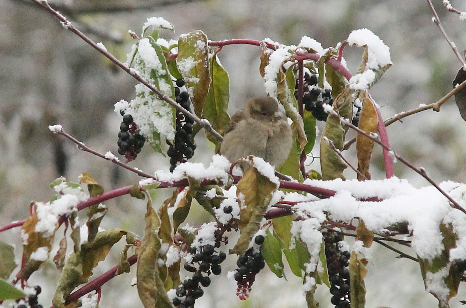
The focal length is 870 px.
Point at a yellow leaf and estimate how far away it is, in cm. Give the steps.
Location: (363, 140)
Edge pixels: (362, 179), (366, 90)
Span in the image = √((366 - 362)² + (179 - 90)²) = 89 px
True span ≈ 10.8 cm
Depth = focal length × true span / span in the image = 870 × 10.8 / 89 = 105.6 cm
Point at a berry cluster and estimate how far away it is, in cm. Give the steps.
Location: (181, 130)
Edge pixels: (172, 171), (183, 81)
Span in the image = √((183 - 172)² + (171 - 81)²) = 91 px
True span ≈ 11.9 cm
Depth = focal length × true span / span in the image = 870 × 11.9 / 91 = 113.8 cm
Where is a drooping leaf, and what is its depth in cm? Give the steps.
Location: (217, 101)
Edge pixels: (216, 54), (216, 152)
Span in the image = 152 - 54 = 98 px
True span ≈ 13.6 cm
Depth = focal length × true span / span in the image = 870 × 13.6 / 98 = 120.7 cm
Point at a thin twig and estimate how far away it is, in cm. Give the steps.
Location: (103, 156)
Edge pixels: (55, 132), (156, 180)
Span in the image = √((156 - 55)² + (180 - 132)²) = 112 px
True span ≈ 13.2 cm
Depth = focal length × true span / span in the image = 870 × 13.2 / 112 = 102.5 cm
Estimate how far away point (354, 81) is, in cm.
104.5
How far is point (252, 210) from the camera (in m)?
0.952
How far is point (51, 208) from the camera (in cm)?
92.6
